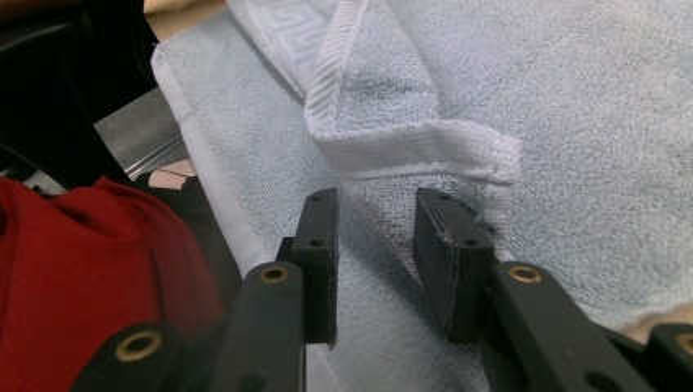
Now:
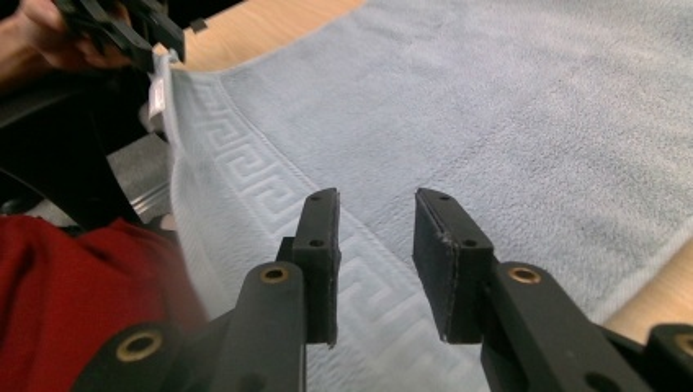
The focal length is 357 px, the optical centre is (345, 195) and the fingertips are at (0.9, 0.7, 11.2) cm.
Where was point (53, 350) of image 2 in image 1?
[24, 323]
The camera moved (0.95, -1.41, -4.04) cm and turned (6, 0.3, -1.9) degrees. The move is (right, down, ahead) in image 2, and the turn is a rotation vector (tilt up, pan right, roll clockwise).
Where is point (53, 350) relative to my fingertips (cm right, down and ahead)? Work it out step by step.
In image 1: (24, 323)
Lens distortion: small
With the camera's turn undone = (24, 323) rotated by (-6, -0.3, 1.9) degrees = (2, 356)
Shift in x = 2 − 53 = -51 px
Pixels from centre = 2 − 345 = -343 px
Depth = (focal length × move right − pixels from centre × move ahead) ÷ shift = (357 × 0.95 − (-343) × (-4.04)) ÷ (-51) = (339.15 − 1385.72) ÷ (-51) = -1046.57 ÷ (-51) = 20.5 cm
Right of the camera ≈ -17.0 cm
Down from the camera ≈ 9.0 cm
From the fingertips = (right, down, depth) − fingertips = (-17.0, 9.0, 20.5) − (0.9, 0.7, 11.2) = (-17.9, 8.3, 9.3) cm
Between the fingers? no
